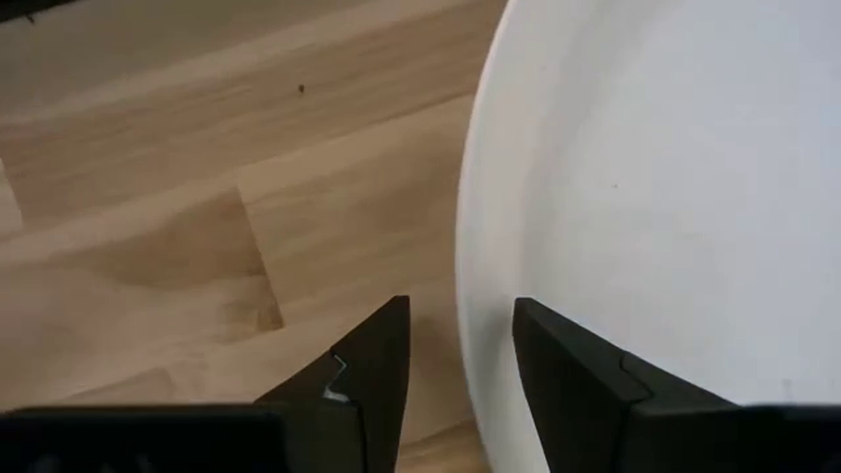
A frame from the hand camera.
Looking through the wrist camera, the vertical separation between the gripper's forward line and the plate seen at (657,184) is 2.9 cm up.
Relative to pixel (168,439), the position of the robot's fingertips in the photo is higher.
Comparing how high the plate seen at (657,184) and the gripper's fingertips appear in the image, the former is higher.
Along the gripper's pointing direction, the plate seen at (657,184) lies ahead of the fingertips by 2.3 cm.
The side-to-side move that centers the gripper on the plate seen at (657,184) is 5.7 cm to the right.
